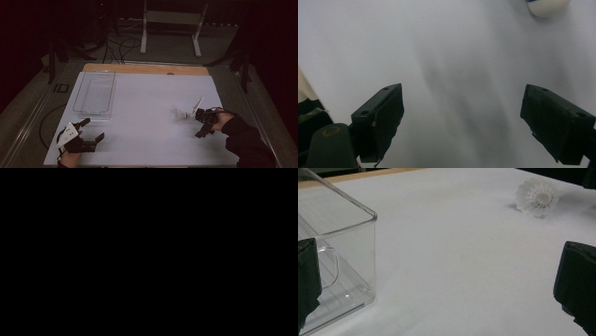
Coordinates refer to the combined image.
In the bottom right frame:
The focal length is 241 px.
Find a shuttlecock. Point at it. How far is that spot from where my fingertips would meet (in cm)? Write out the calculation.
Where the fingertips would meet: at (435, 255), depth ~ 11.4 cm
Shuttlecock: at (538, 197), depth ~ 39.6 cm
Ahead = object depth - fingertip depth = 39.6 - 11.4 = 28.2 cm
Right of the fingertips ~ 19.4 cm
Down from the fingertips ~ -7.9 cm
Straight-line distance = sqrt(ahead**2 + right**2 + down**2) = sqrt(28.2**2 + 19.4**2 + (-7.9)**2) = 35.1 cm
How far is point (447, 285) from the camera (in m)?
0.230
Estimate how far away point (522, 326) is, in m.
0.194
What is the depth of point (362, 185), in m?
0.445
